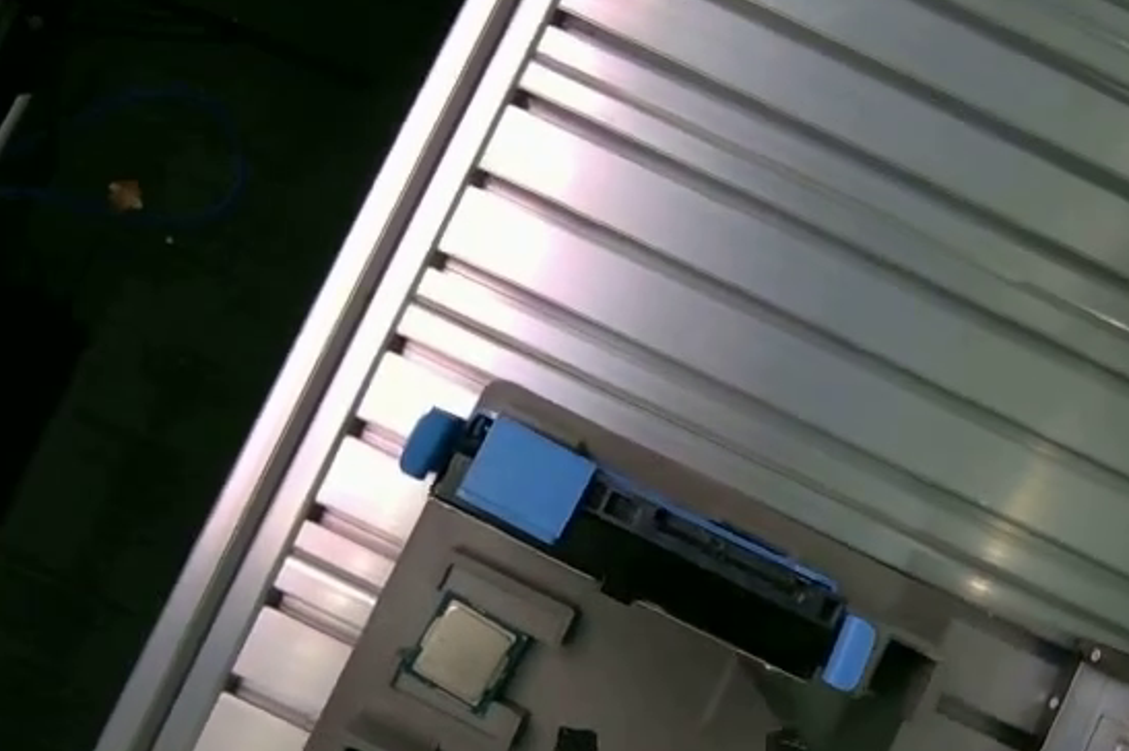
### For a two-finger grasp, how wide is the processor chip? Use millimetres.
35

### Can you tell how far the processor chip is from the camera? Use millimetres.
325

